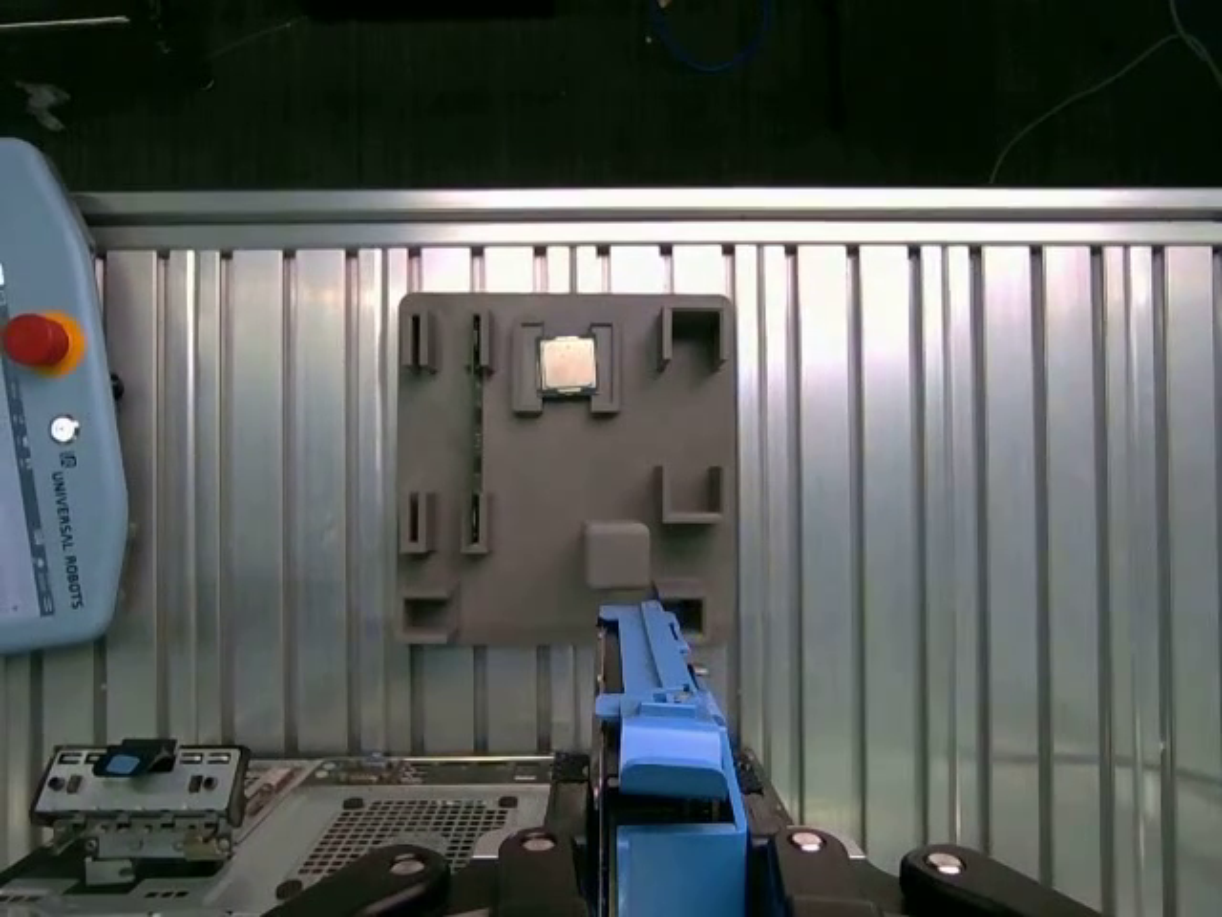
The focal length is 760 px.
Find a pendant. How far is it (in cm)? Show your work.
Location: (48, 402)
Edge pixels: (63, 188), (63, 644)
Span in the image = 644 − 188 = 456 px
Real span ≈ 26.6 cm
Depth = focal length × real span ÷ span in the image = 760 × 26.6 ÷ 456 = 44.3 cm
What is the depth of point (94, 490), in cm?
43.0
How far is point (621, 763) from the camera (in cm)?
12.0
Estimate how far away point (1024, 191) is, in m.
0.481
